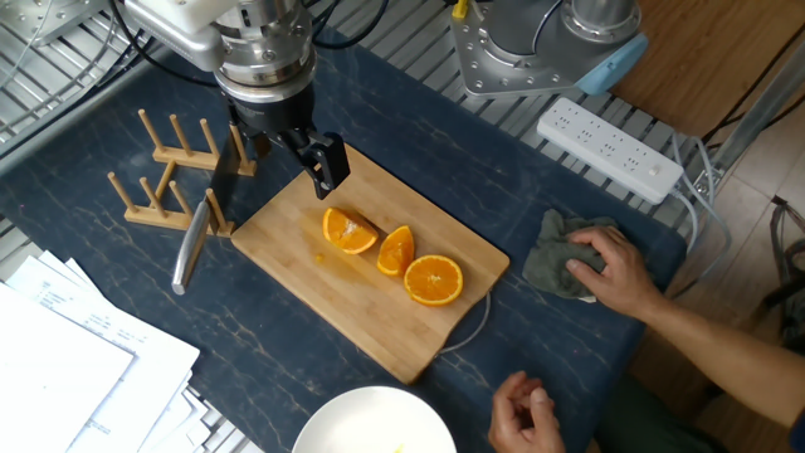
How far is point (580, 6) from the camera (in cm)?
80.9
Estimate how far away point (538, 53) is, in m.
0.935
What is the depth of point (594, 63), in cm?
86.1
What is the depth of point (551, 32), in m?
0.894
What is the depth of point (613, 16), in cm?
79.5
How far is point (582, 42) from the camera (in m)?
0.840
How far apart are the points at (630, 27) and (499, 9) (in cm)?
21.6
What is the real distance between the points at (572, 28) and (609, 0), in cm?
7.4
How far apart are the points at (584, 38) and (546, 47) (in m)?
0.085
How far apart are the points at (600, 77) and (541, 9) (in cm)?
14.4
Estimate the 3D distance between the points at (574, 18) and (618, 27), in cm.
6.3
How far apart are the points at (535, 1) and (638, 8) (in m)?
0.162
